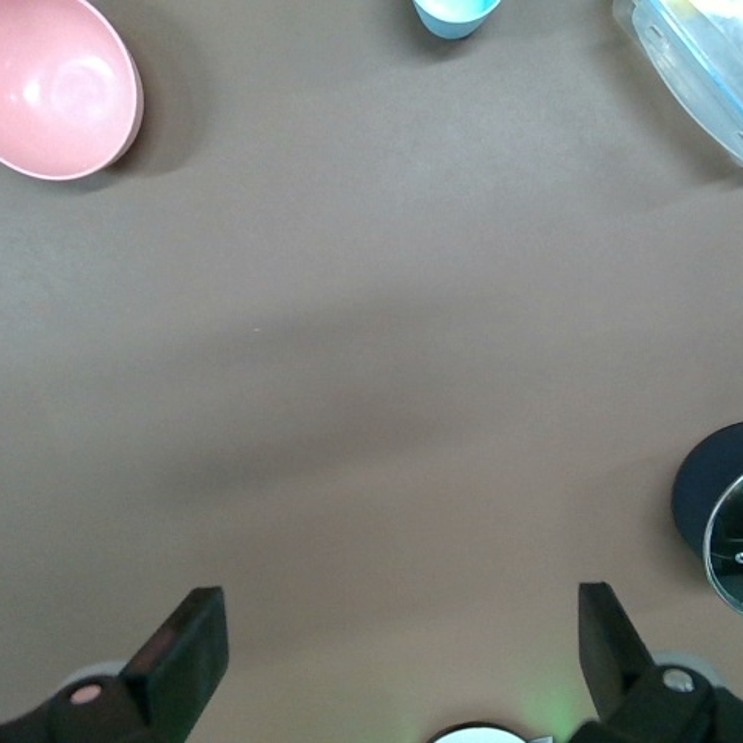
What vertical offset, in the gripper frame, lies between the blue cup at [452, 23] and the gripper's approach axis?
Answer:
Up 11.2 in.
How far forward of the tool tip is the blue cup at [452, 23], along the tool axis?
Answer:
Approx. 12.2 in.
left/right distance from the fingertips to the blue cup at [452, 23]
Answer:
Right 0.8 in.
